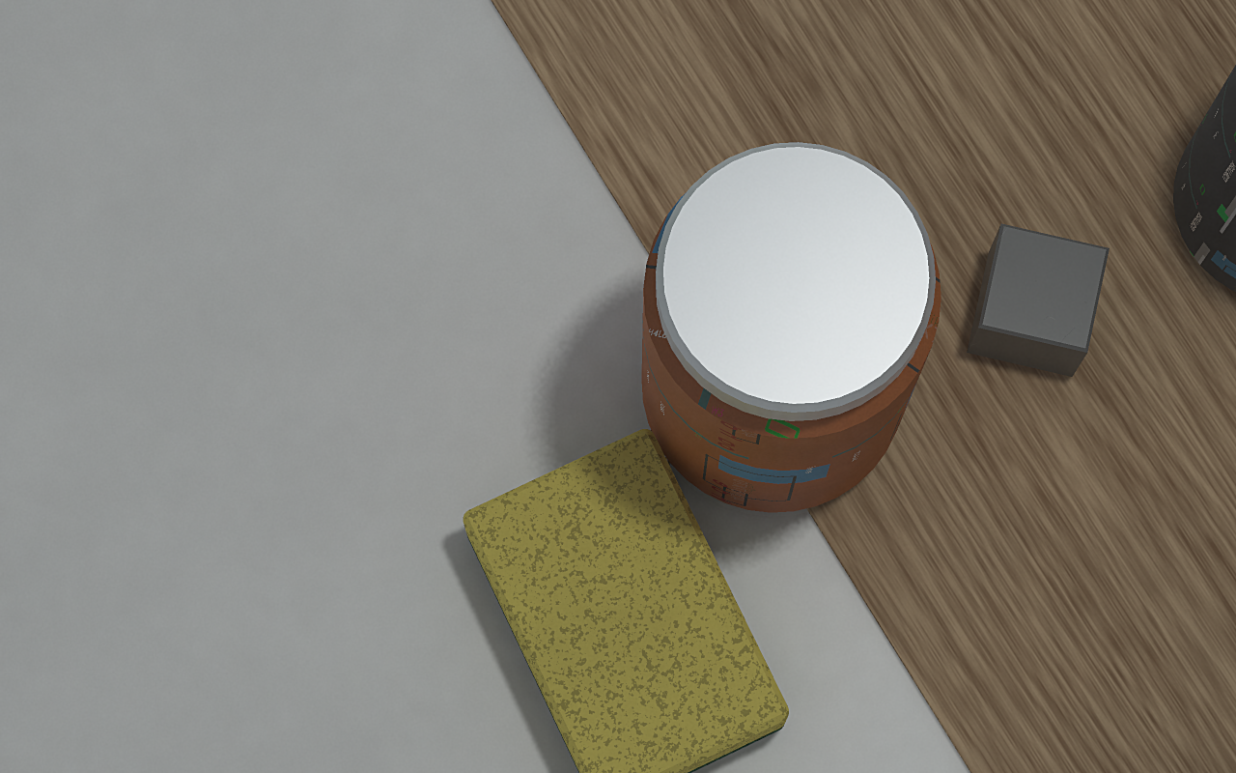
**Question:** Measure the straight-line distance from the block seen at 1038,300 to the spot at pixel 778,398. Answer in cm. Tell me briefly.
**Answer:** Approximately 14.5 cm.

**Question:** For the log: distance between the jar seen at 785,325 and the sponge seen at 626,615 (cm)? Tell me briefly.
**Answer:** approx 13.6 cm

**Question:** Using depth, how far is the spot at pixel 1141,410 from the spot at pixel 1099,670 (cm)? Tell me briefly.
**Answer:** approx 8.5 cm

